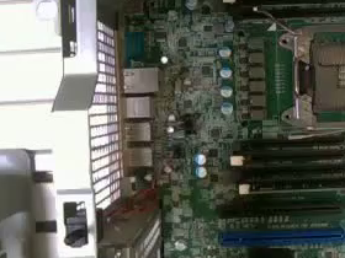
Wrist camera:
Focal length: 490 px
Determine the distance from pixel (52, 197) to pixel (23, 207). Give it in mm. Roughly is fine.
Around 23 mm
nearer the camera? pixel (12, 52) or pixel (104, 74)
Pixel (104, 74)
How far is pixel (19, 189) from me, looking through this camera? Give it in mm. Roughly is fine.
Around 390 mm
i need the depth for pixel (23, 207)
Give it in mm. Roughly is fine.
Around 392 mm
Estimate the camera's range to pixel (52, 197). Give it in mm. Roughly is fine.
Around 397 mm
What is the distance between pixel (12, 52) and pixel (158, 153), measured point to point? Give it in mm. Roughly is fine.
Around 143 mm
